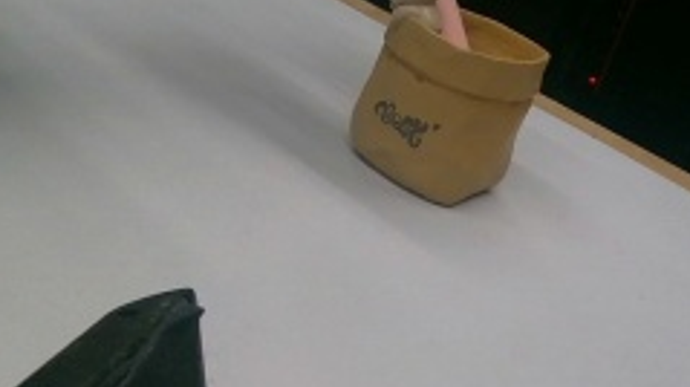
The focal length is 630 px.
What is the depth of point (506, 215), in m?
0.326
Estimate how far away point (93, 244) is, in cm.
22.4
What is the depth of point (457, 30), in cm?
29.8
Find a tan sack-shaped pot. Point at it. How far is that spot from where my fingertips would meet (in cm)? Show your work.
Where the fingertips would meet: at (464, 313), depth: about 11.2 cm
Tan sack-shaped pot: at (443, 105), depth: about 28.5 cm
Forward = object depth - fingertip depth = 28.5 - 11.2 = 17.3 cm
Right of the fingertips: about 0.4 cm
Down from the fingertips: about -8.4 cm
Distance = sqrt(forward^2 + right^2 + down^2) = sqrt(17.3^2 + 0.4^2 + (-8.4)^2) = 19.2 cm
